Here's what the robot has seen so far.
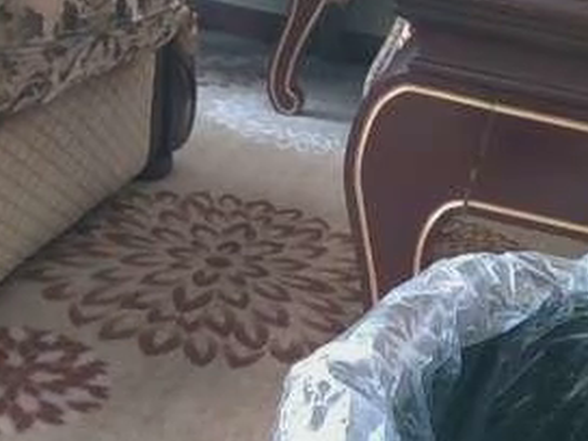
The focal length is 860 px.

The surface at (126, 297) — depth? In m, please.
1.15
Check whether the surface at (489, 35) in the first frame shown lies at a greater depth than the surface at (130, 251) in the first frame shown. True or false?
false
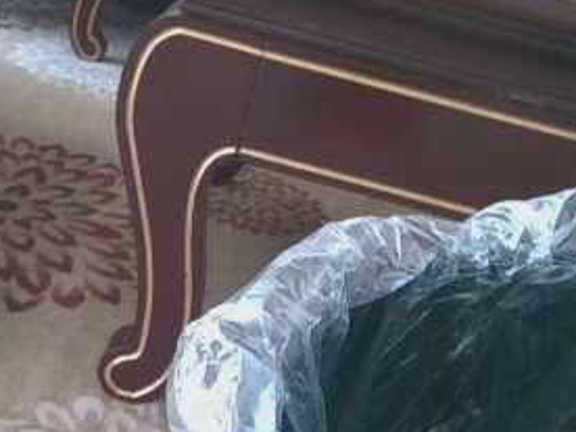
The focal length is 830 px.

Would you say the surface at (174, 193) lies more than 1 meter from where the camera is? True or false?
false
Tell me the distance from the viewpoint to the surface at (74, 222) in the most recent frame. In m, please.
1.20
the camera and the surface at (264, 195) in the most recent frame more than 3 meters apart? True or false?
false
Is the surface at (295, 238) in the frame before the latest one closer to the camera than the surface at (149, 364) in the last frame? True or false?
false
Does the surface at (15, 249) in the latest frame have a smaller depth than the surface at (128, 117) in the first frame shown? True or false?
true
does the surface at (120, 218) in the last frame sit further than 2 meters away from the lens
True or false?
false
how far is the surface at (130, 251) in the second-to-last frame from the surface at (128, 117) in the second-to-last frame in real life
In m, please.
0.21
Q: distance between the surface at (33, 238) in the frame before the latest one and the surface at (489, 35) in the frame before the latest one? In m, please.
0.65
